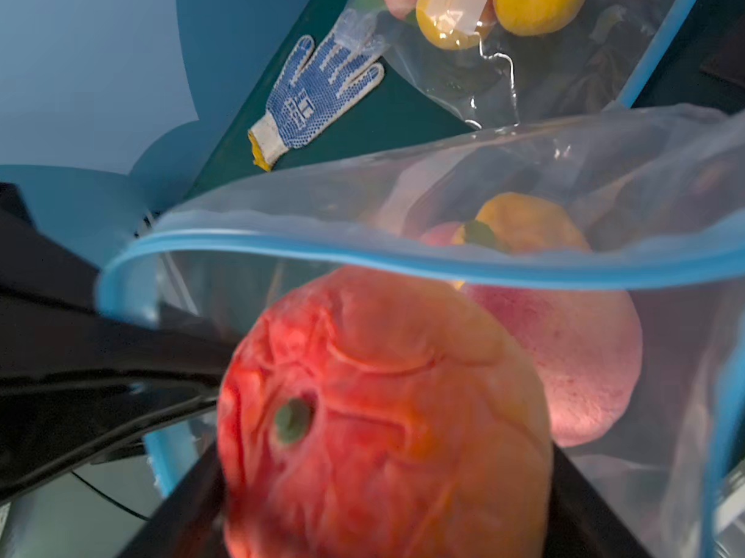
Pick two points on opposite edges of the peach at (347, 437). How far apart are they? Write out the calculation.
True size ~ 6.1 cm
Edge pixels: (218, 437), (550, 437)
Apparent size = 550 - 218 = 332 px
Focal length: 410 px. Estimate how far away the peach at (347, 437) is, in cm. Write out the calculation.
Depth = focal length * true size / apparent size = 410 * 6.1 / 332 = 7.5 cm
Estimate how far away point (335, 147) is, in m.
0.490
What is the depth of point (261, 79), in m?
0.632
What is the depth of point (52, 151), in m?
0.560
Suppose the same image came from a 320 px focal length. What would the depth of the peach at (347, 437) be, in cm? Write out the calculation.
Depth = focal length * true size / apparent size = 320 * 6.1 / 332 = 5.9 cm
